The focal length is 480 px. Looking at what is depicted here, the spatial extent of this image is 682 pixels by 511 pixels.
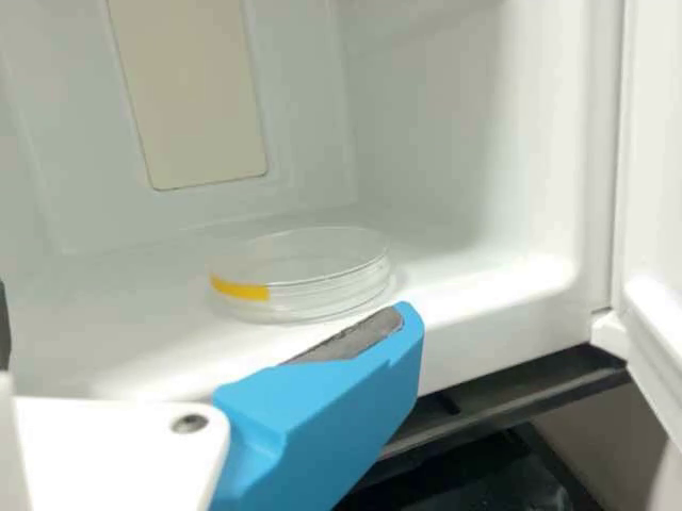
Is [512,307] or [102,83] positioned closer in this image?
[512,307]

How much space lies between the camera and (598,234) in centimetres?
20.2

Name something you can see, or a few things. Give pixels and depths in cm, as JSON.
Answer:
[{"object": "shallow round petri dish", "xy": [308, 291], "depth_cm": 19.6}, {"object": "yellow strip", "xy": [238, 289], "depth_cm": 20.4}]

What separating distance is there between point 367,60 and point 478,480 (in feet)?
0.995

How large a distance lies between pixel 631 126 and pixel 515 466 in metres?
0.143

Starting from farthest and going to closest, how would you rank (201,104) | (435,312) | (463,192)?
(201,104), (463,192), (435,312)

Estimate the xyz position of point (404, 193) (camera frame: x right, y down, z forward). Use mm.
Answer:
(47, -46, 356)

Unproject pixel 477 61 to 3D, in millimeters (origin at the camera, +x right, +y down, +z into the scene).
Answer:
(70, -99, 247)

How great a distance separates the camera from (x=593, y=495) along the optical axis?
12.12 inches

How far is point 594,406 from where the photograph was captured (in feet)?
0.965

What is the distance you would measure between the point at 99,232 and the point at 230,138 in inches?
5.31

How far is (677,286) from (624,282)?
0.022 metres

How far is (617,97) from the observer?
18.6 cm

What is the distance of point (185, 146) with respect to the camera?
402mm

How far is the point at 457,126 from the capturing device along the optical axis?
10.77 inches

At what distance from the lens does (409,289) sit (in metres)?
0.217

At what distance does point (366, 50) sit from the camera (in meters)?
0.373

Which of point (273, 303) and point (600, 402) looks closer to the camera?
point (273, 303)
